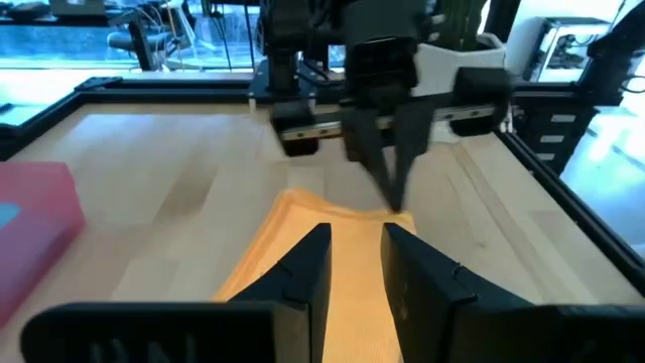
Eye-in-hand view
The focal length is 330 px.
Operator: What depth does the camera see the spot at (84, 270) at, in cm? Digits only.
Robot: 29.7
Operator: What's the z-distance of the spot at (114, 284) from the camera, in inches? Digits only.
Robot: 11.3
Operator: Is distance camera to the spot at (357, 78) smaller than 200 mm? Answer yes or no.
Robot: No
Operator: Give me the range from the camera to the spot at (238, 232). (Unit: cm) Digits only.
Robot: 34.1
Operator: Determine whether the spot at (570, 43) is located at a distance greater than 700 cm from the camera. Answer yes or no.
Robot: No
